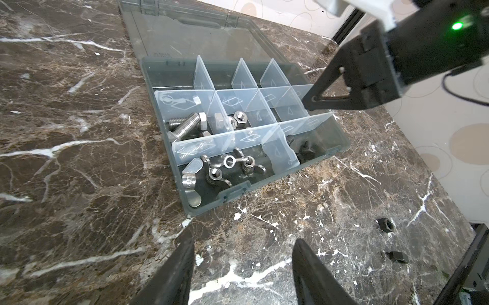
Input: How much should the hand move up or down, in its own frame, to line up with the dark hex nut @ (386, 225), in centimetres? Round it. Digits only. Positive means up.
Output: -16
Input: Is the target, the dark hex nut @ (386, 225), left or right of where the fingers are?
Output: right
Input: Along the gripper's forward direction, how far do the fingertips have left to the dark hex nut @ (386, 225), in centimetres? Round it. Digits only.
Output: 15
